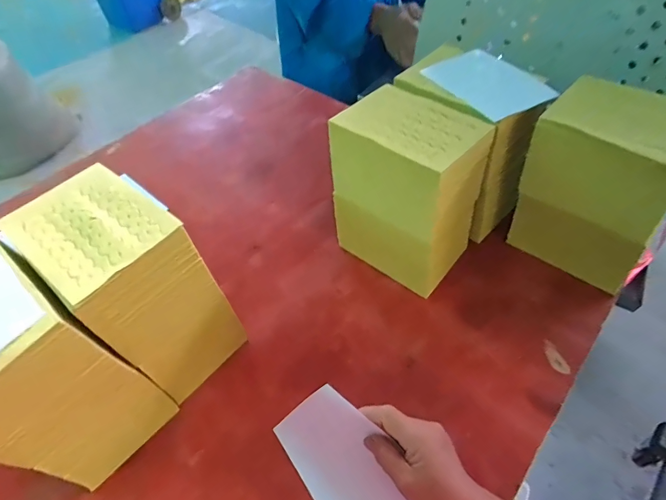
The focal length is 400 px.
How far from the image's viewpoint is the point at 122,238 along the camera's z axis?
37.7 centimetres

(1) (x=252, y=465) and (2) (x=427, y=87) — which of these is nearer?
(1) (x=252, y=465)

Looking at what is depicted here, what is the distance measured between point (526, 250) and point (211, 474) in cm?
52.0

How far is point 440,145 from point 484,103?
295 mm

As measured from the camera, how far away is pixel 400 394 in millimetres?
487

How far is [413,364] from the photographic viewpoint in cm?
50.4

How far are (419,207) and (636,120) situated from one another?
10.42 inches

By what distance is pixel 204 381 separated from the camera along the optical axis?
1.639 feet

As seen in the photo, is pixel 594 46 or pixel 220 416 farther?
pixel 594 46

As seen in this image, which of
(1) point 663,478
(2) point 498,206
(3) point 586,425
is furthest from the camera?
(3) point 586,425

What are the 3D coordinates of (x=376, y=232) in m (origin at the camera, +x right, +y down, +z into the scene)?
(0.059, -0.024, 0.551)

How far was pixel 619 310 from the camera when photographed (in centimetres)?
144.5

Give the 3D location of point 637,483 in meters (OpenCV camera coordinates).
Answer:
(0.911, 0.700, 1.197)

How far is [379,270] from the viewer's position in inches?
23.50

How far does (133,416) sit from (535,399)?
46.3cm

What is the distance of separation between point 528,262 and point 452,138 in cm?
26.1

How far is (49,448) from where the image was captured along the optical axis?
377 mm

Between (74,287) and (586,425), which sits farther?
(586,425)

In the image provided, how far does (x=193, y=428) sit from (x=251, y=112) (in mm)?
650

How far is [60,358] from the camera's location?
349 millimetres

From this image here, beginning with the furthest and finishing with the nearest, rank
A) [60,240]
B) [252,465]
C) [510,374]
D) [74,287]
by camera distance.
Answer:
1. [510,374]
2. [252,465]
3. [60,240]
4. [74,287]

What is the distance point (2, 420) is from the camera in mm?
332

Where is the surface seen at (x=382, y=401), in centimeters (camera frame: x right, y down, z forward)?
(6.1, 18.3, 48.6)
